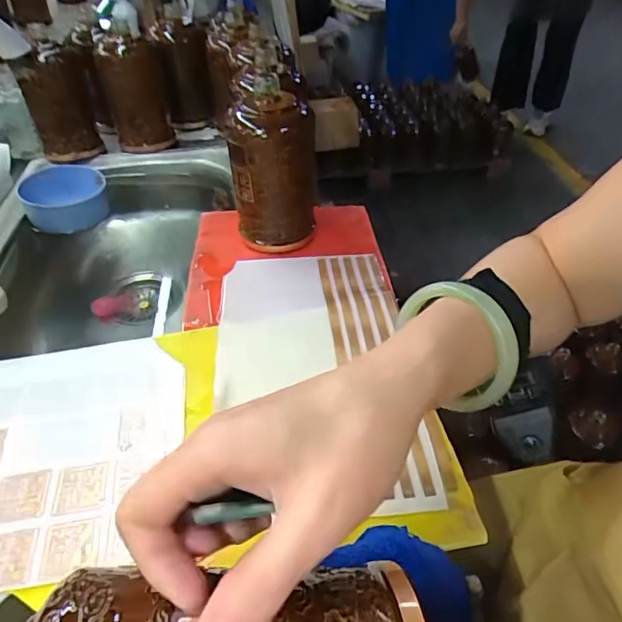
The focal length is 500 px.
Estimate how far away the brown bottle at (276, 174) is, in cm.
55.5
